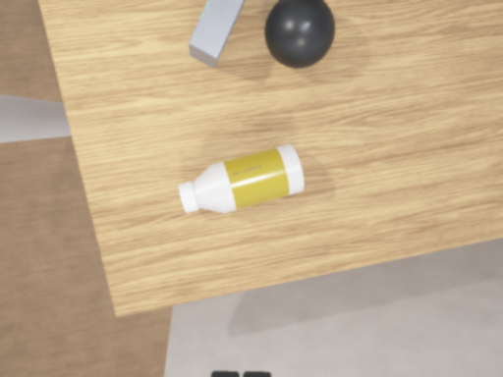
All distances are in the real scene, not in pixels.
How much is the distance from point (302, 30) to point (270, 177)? 5 inches.
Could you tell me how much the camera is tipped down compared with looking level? 76 deg.
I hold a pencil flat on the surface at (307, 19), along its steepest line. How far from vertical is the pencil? 83 deg.
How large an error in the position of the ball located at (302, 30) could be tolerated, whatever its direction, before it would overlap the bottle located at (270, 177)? 3 inches.
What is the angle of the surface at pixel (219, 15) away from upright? 90 deg.
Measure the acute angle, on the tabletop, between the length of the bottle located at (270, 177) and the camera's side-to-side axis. 14 deg.
